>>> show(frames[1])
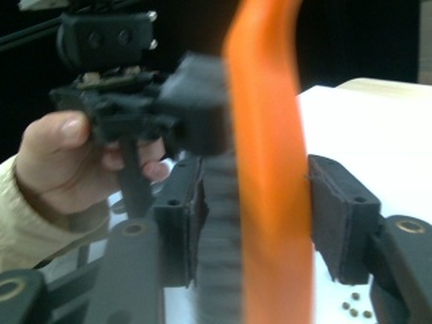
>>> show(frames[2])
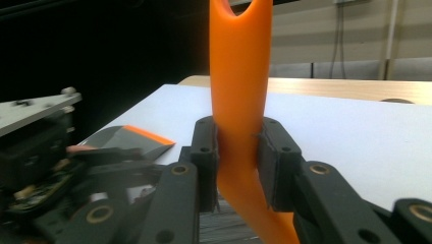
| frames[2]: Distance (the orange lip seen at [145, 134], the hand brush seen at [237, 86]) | 15.4 in |
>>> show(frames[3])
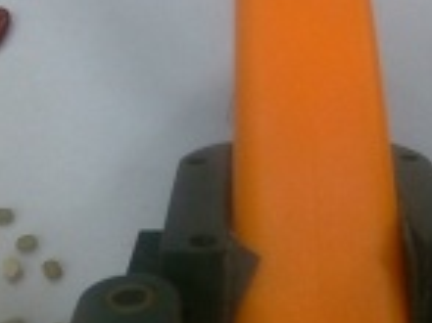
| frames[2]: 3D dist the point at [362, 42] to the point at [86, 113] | 56.3 in |
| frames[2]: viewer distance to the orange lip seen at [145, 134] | 17.4 in |
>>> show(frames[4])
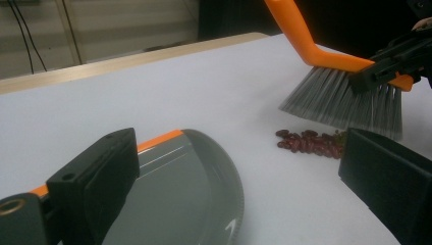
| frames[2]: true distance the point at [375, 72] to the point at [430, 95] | 45.2 in |
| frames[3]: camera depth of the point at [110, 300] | 2.8 in |
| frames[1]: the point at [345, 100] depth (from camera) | 19.8 in |
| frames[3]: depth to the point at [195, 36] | 7.3 in |
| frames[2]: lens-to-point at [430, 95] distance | 13.0 in |
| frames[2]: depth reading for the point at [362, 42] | 47.1 in |
